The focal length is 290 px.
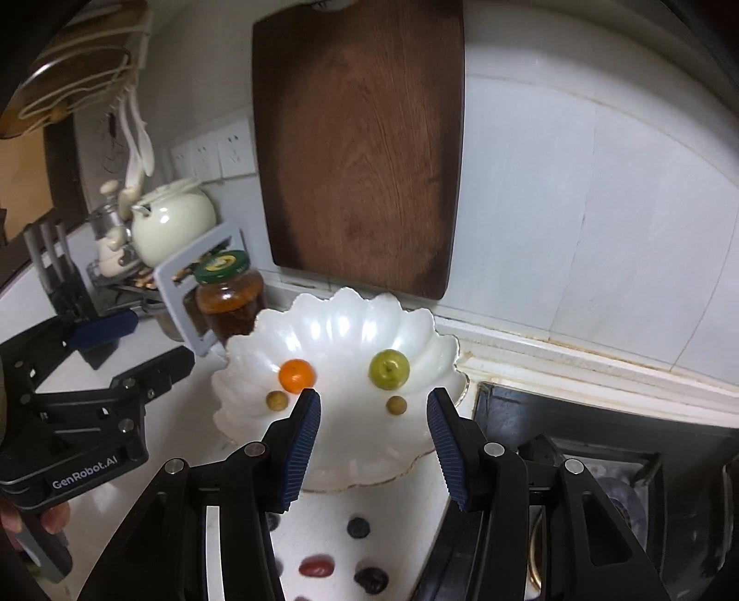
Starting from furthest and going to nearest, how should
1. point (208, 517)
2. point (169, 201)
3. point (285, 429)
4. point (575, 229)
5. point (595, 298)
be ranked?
point (169, 201)
point (595, 298)
point (575, 229)
point (208, 517)
point (285, 429)

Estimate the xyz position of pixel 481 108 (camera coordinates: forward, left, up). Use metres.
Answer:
(0.217, -0.109, 0.212)

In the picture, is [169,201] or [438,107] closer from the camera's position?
[438,107]

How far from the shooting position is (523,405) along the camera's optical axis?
311 mm

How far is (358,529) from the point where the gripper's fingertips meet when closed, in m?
0.174

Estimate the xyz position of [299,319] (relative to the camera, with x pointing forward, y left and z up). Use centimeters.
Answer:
(39.1, 10.5, -0.3)

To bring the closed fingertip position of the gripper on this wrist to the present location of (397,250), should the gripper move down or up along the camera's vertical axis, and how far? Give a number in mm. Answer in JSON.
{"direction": "up", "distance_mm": 115}

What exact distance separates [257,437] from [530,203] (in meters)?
0.385

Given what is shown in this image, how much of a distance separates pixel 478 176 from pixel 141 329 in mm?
674

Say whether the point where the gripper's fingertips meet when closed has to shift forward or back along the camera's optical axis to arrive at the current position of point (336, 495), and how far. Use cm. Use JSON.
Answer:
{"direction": "forward", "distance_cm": 11.5}

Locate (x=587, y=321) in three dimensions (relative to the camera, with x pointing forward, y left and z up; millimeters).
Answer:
(298, -281, -5)

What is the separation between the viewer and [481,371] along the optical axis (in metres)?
0.365

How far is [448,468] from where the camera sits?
0.080 m

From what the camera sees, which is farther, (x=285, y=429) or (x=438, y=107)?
(x=438, y=107)

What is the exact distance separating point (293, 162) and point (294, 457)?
339mm

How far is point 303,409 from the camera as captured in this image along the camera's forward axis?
9.9 cm

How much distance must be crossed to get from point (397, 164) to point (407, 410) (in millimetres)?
270

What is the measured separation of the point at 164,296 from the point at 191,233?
0.113m

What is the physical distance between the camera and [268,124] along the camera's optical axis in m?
0.285

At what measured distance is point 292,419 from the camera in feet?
0.304

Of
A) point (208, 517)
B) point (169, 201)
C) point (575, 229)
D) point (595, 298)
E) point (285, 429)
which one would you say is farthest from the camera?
point (169, 201)

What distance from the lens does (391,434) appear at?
0.289m

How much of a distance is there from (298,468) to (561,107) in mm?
345

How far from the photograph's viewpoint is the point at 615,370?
0.971ft

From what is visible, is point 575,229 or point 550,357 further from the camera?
point 550,357

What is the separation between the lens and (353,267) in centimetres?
36.5

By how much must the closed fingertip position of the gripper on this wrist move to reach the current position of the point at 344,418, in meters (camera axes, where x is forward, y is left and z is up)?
(0.183, 0.035, -0.079)
